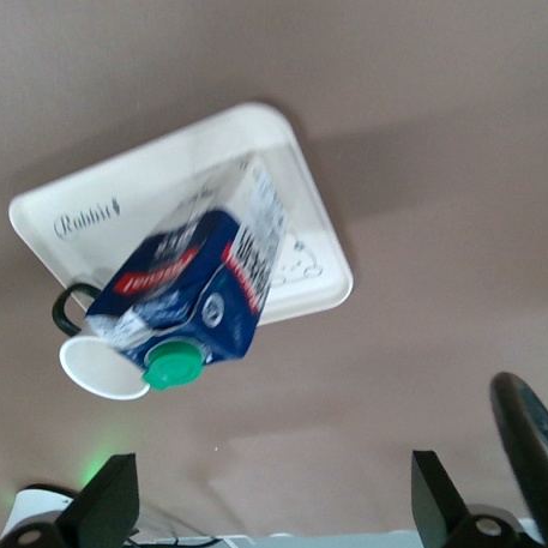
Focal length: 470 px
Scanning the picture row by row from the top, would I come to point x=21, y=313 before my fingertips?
Yes.

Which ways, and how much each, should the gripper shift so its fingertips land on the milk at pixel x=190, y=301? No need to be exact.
Left: 5 cm, then up: 4 cm, then forward: 10 cm.

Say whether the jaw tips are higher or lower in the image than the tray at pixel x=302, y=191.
Lower.

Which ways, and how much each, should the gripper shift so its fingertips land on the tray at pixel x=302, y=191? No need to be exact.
Right: 1 cm, then up: 12 cm, then forward: 27 cm.

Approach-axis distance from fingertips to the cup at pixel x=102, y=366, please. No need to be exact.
35 cm.

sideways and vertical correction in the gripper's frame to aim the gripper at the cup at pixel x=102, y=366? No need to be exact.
Left: 21 cm, then down: 7 cm.

